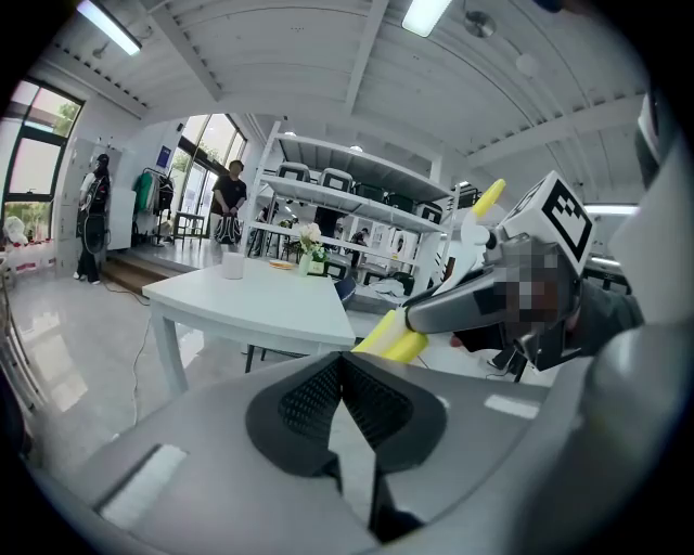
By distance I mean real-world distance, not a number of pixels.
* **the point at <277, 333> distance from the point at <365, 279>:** 4.6 feet.
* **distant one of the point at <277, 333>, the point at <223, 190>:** The point at <223, 190>.
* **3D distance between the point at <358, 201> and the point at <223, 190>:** 6.8 feet.
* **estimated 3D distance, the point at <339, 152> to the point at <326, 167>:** 1.4 feet.
